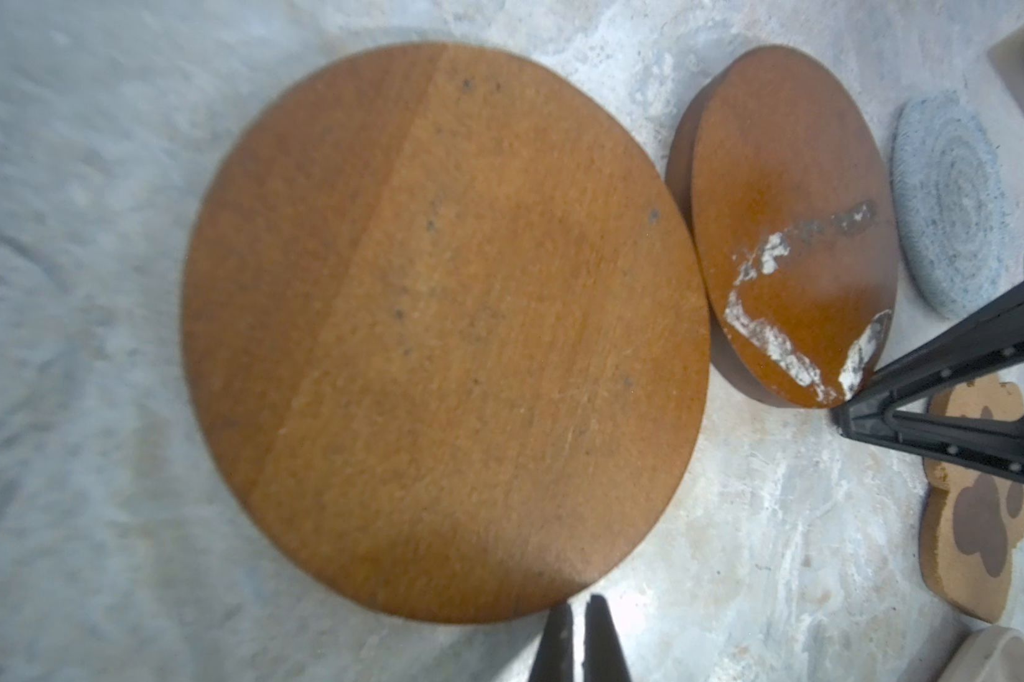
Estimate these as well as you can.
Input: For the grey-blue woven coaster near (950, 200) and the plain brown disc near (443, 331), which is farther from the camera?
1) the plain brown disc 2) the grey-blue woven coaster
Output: 2) the grey-blue woven coaster
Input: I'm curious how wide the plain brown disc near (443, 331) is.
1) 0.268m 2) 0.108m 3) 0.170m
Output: 2) 0.108m
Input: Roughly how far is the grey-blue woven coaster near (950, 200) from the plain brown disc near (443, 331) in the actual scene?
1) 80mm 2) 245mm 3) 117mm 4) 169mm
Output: 2) 245mm
